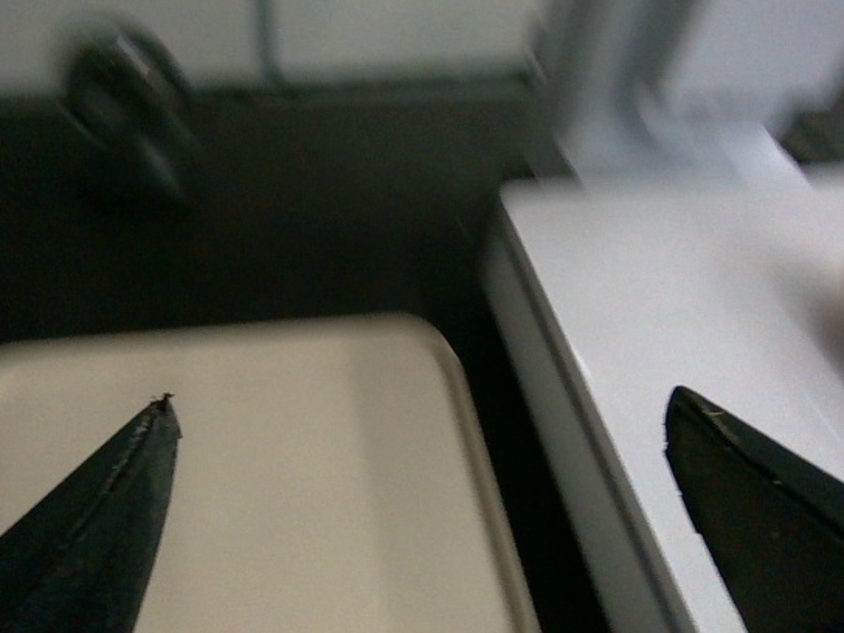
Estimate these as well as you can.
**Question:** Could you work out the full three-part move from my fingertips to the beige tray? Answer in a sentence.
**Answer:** It needs 0.022 m left, 0.211 m down and 0.151 m forward.

